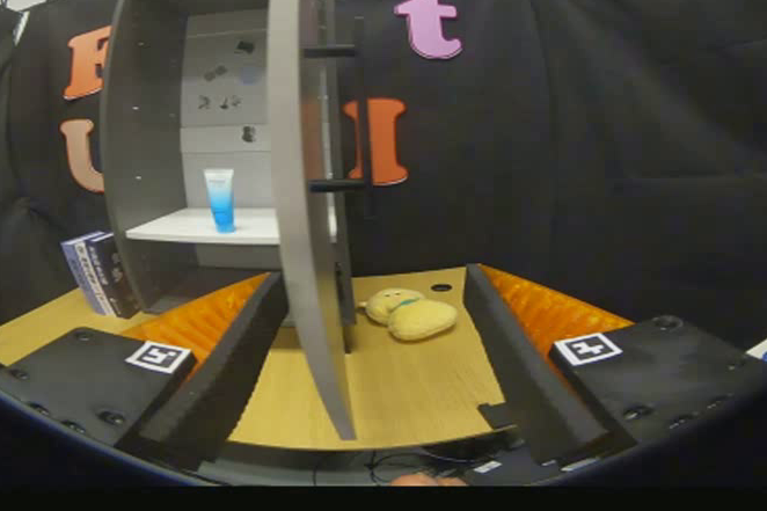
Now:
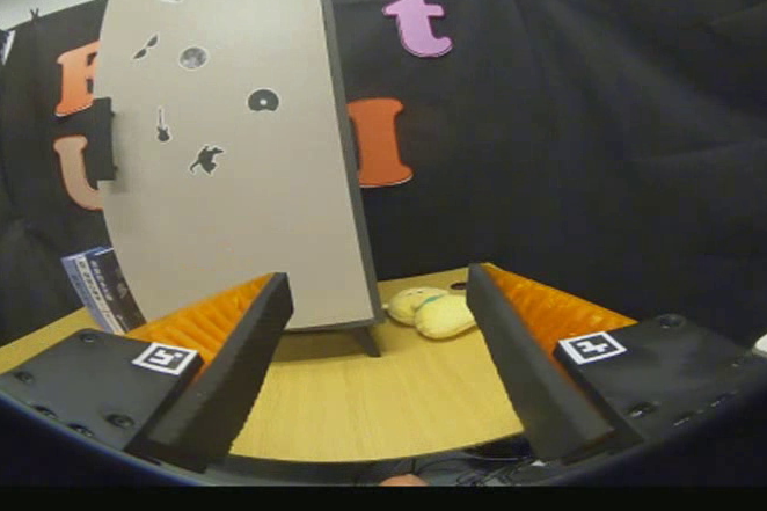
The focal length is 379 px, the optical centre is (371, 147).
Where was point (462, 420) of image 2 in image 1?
[416, 425]
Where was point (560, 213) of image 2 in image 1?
[552, 223]
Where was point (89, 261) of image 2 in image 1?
[88, 246]
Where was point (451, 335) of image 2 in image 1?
[419, 338]
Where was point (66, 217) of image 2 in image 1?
[69, 196]
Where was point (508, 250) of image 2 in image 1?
[494, 257]
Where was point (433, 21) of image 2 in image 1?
[445, 22]
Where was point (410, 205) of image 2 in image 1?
[401, 206]
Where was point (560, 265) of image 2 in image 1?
[547, 275]
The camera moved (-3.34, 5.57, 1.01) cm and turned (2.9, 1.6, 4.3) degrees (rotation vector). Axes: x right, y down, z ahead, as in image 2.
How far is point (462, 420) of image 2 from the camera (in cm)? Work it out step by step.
In image 1: (416, 425)
Lens distortion: too large to triangulate
Depth by eye ≈ 36.5 cm
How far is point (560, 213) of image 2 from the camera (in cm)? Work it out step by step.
In image 1: (552, 223)
Lens distortion: too large to triangulate
Depth by eye ≈ 117.9 cm
